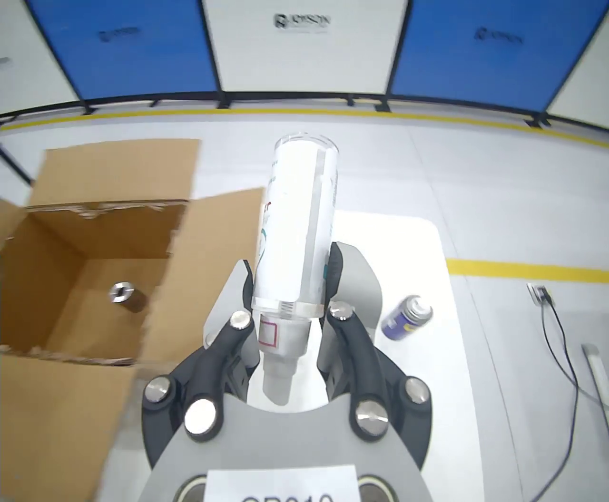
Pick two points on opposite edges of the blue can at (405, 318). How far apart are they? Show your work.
Real span ≈ 3.9 cm
Endpoints: (395, 308), (416, 329)
Span in the image = √((416 - 395)² + (329 - 308)²) = 30 px
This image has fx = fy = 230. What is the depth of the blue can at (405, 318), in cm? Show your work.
Depth = focal length · real span / span in the image = 230 · 3.9 / 30 = 29.9 cm
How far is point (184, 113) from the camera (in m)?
2.100
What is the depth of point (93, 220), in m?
0.382
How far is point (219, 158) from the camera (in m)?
1.690
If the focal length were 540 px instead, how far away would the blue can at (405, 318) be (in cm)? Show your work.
Depth = focal length · real span / span in the image = 540 · 3.9 / 30 = 70.2 cm
